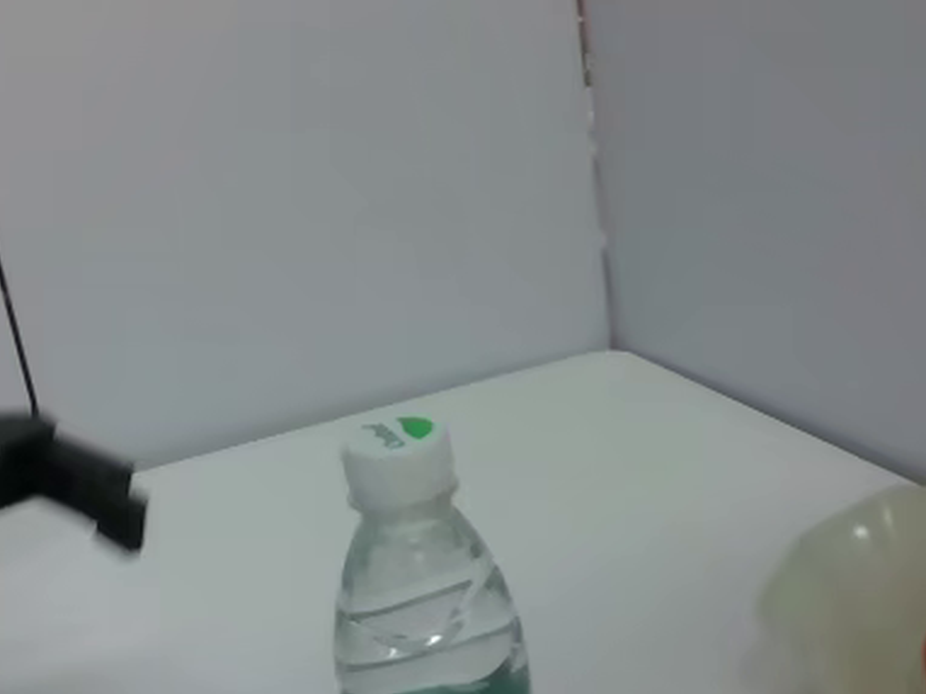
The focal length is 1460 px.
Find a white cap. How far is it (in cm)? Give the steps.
Position in the image: (401, 464)
Edges: (347, 471), (452, 450)
Apparent span = sqrt((452 - 347)^2 + (471 - 450)^2) = 107 px
Actual span: about 3.1 cm
Depth = focal length * actual span / apparent span = 1460 * 3.1 / 107 = 42.3 cm
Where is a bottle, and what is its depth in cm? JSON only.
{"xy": [427, 629], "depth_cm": 43.0}
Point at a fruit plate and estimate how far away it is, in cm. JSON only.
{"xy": [854, 603], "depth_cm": 59.9}
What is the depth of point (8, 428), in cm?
52.0
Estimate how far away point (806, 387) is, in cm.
84.1
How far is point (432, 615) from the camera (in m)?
0.430
